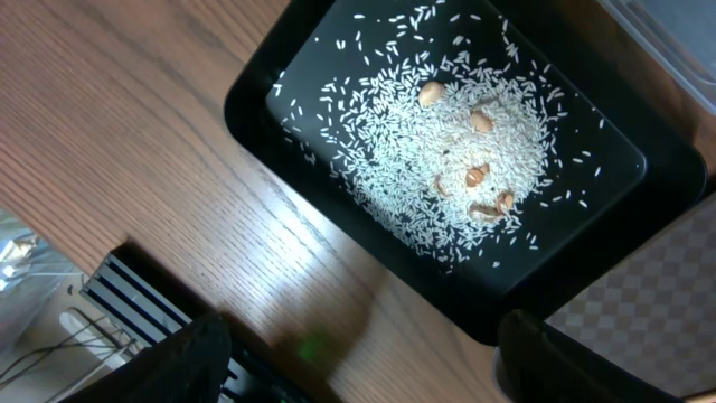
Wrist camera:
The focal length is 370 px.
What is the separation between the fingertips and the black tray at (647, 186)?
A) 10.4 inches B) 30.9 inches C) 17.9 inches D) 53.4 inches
A)

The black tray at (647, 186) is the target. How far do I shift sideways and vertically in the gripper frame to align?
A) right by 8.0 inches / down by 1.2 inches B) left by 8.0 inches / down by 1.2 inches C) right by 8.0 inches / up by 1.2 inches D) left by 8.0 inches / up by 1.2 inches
A)

